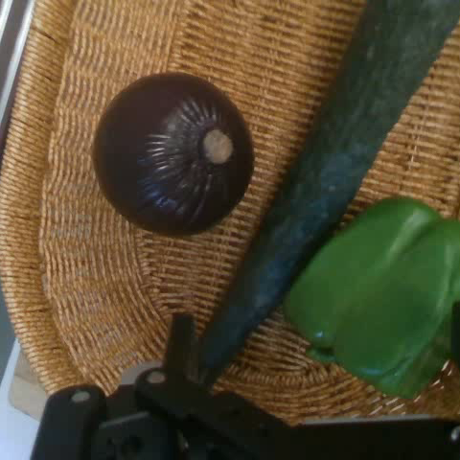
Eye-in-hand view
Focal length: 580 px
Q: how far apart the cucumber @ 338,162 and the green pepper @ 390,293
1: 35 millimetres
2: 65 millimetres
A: 2: 65 millimetres
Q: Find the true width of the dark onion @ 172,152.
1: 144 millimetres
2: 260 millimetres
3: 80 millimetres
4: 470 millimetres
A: 3: 80 millimetres
